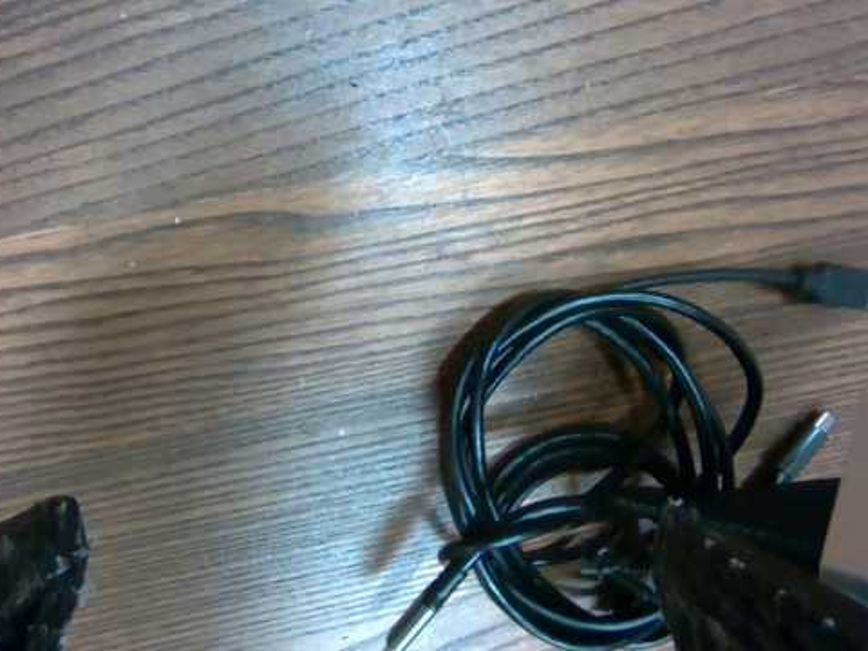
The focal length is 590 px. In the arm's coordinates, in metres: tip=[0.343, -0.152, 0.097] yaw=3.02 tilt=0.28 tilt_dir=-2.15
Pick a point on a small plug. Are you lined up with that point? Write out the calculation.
Small plug: pixel (838, 286)
Where the gripper would land: (337, 362)
Gap right in the image ≈ 0.180 m
Gap up in the image ≈ 0.025 m
Image right, in the arm's axes = (cos(yaw), sin(yaw)) = (cos(3.02), sin(3.02)) = (-0.993, 0.121)
Image up, in the arm's axes = (-sin(yaw), cos(yaw)) = (-0.121, -0.993)
Move = gap right × image right + gap up × image up = 0.180 × (-0.993, 0.121) + 0.025 × (-0.121, -0.993) = (-0.182, -0.003) m
Goal = tip + move = (0.343, -0.152) + (-0.182, -0.003) = (0.161, -0.155) m
Length of the move = √((-0.182)² + (-0.003)²) = 0.182 m
Lined up (within 0.02 m)? 0.182 ≥ 0.02, so no
